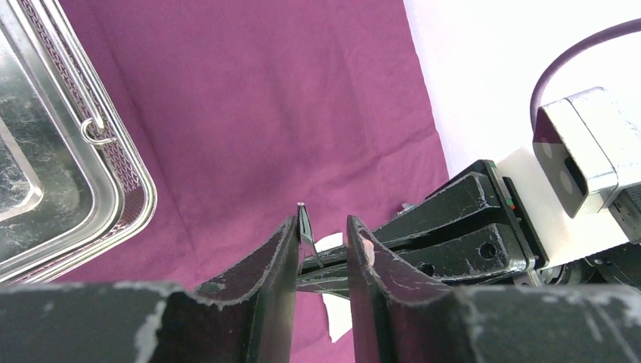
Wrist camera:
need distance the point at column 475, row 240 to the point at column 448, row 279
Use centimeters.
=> 2.4 cm
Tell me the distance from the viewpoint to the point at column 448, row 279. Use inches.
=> 6.4 in
